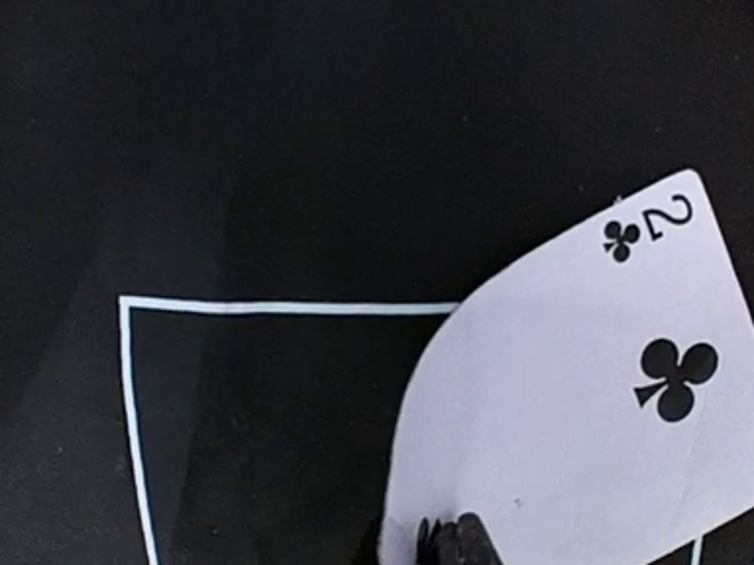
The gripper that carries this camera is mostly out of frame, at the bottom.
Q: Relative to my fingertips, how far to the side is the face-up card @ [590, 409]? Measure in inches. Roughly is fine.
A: Best guess: 1 in to the right.
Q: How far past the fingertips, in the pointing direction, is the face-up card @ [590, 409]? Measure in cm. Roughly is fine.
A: 1 cm from the fingertips.
